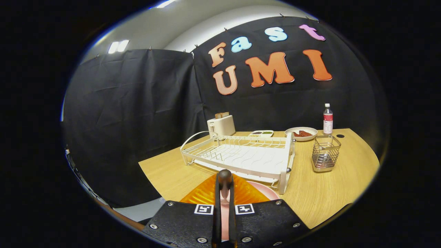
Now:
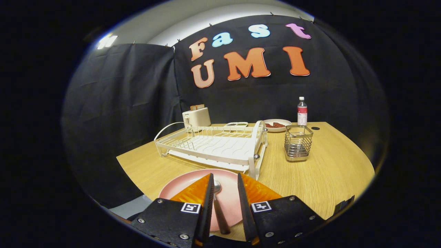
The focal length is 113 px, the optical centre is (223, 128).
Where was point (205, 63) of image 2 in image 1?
[227, 69]
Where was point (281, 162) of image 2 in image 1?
[308, 172]
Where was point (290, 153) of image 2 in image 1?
[318, 164]
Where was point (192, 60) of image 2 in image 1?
[213, 66]
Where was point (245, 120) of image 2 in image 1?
[271, 128]
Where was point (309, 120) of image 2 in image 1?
[334, 127]
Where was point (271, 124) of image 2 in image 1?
[297, 132]
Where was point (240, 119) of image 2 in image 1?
[265, 127]
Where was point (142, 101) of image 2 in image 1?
[165, 107]
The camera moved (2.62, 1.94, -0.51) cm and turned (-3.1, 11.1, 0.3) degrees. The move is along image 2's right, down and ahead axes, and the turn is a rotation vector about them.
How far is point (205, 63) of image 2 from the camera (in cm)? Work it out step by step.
Same point in image 1: (227, 69)
Lens distortion: too large to triangulate
Depth by eye ~ 86.7 cm
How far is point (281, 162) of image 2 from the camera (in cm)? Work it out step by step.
Same point in image 1: (308, 172)
Lens distortion: too large to triangulate
Depth by eye ~ 29.0 cm
